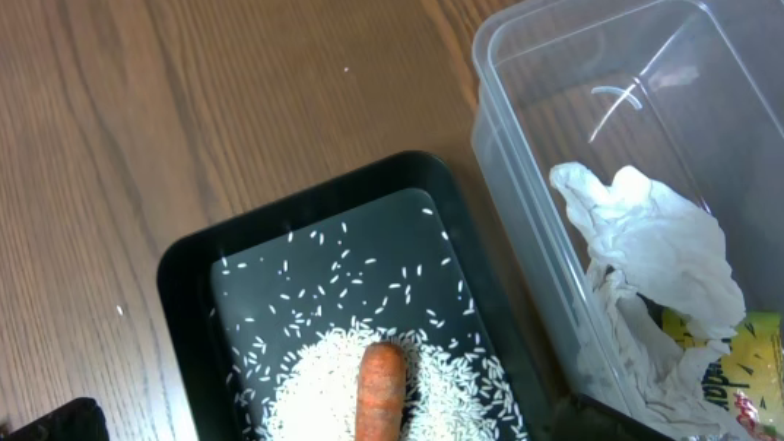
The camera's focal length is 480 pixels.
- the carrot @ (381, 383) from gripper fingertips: 17.8 centimeters
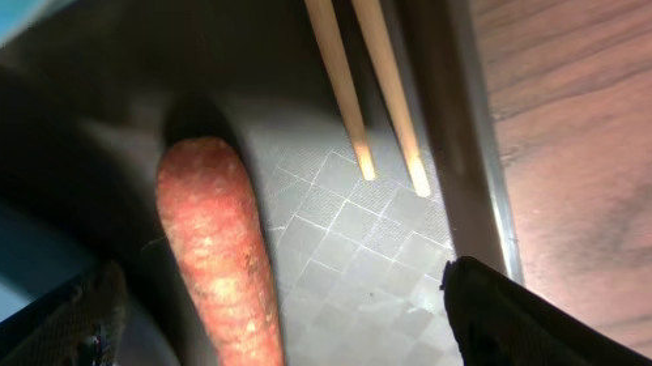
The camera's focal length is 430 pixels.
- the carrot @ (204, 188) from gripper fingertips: 3.4 centimeters
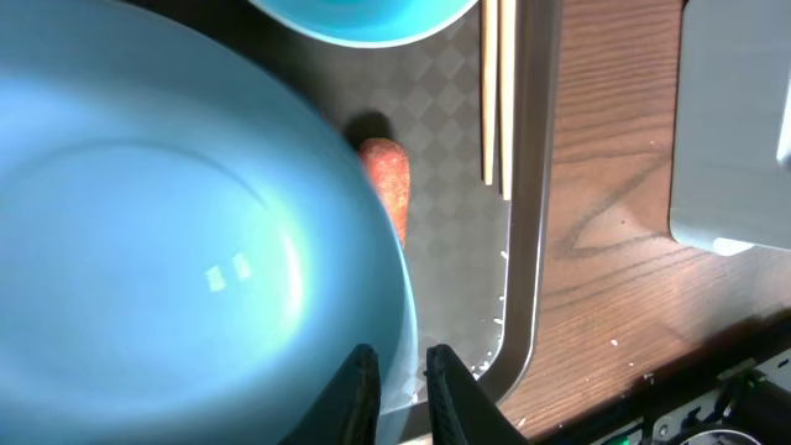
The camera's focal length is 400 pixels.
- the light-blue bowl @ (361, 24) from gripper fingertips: 12.4 centimeters
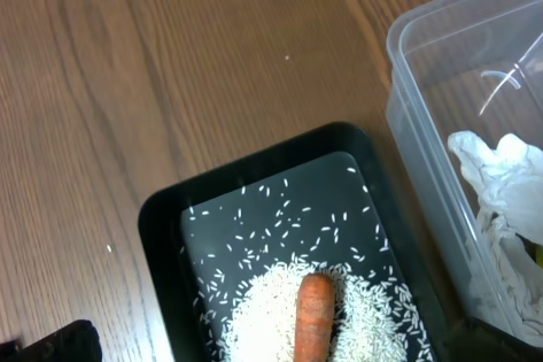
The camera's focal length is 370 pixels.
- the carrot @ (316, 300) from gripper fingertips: 17.7 centimeters
